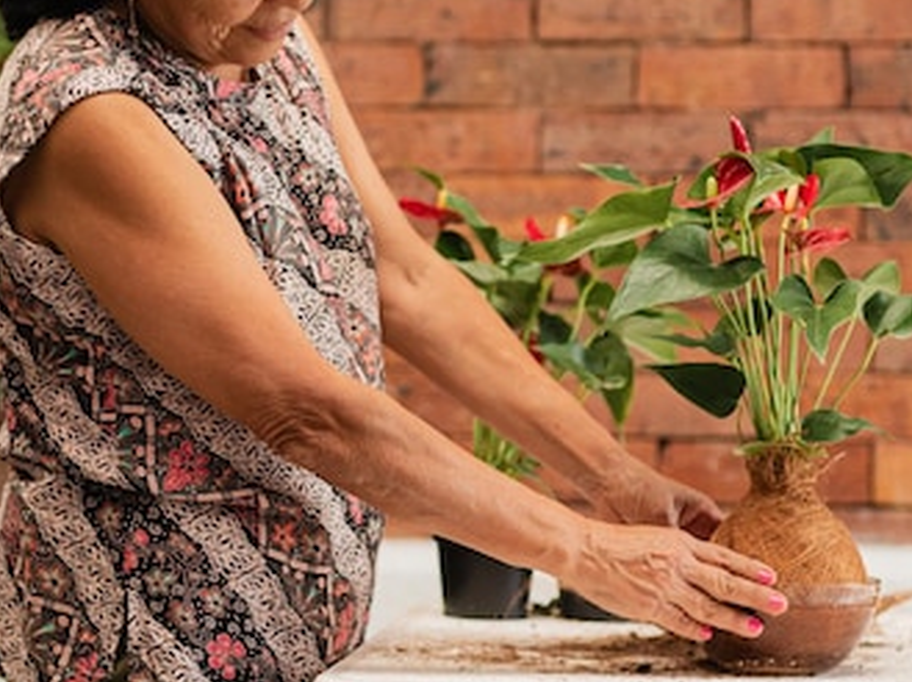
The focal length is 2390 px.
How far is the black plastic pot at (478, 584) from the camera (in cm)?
215.4
